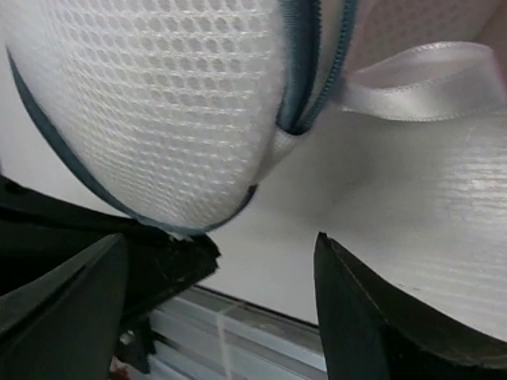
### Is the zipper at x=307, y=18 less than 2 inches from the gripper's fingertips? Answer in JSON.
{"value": false}

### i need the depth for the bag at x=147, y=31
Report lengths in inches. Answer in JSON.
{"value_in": 4.4}

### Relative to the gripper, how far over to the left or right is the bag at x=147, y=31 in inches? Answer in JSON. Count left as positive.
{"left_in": 0.6}

